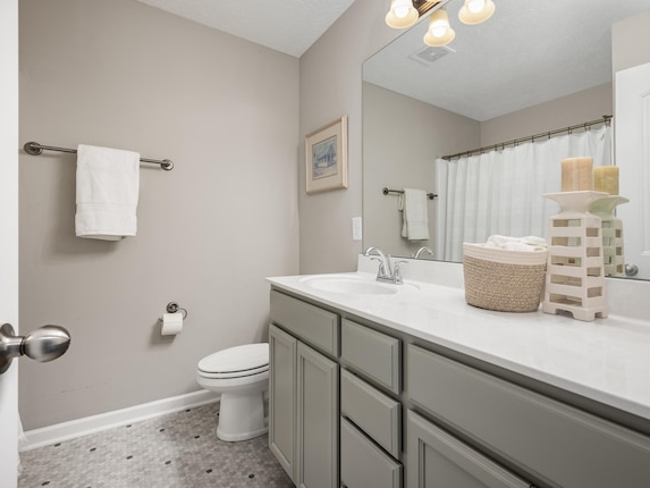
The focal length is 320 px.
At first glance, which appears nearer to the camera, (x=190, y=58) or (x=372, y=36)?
(x=372, y=36)

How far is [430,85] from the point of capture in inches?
57.0

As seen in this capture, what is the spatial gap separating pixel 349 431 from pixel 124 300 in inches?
61.8

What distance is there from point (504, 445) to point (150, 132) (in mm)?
2211

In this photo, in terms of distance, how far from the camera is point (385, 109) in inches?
66.1

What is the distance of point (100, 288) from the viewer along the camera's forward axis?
6.06 feet

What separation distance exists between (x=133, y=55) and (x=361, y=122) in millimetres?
1389

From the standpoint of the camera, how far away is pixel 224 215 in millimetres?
2188

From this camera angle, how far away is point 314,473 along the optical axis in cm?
113

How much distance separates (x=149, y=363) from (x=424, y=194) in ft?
6.10

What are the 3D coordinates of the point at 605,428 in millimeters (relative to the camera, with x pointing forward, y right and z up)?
(430, 390, -256)

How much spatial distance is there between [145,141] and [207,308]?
1.08 metres

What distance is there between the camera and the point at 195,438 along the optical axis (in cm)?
175

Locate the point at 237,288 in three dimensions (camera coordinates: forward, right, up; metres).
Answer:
(2.24, -0.59, -0.31)

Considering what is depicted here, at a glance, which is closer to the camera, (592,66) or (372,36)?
(592,66)

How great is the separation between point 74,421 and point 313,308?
1615 mm

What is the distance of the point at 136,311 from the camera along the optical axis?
1.94 m

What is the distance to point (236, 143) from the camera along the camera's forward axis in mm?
2225

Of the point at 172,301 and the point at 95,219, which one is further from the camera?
the point at 172,301

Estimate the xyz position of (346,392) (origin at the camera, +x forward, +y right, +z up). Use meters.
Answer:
(0.97, 0.07, -0.45)

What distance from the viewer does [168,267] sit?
2.02m

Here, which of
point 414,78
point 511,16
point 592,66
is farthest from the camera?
point 414,78

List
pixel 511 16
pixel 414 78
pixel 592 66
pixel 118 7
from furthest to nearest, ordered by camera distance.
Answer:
pixel 118 7 → pixel 414 78 → pixel 511 16 → pixel 592 66
